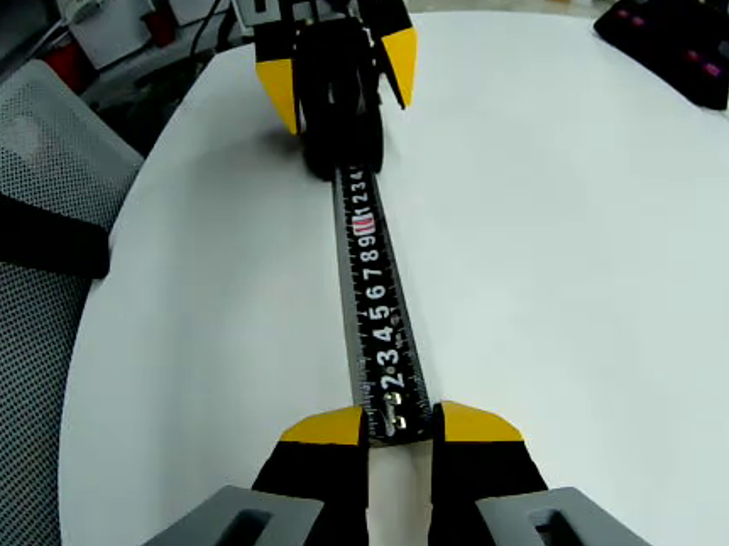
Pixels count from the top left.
1. I need the width of the black tape measure. Measure in millimeters. Return JSON.
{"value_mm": 25}
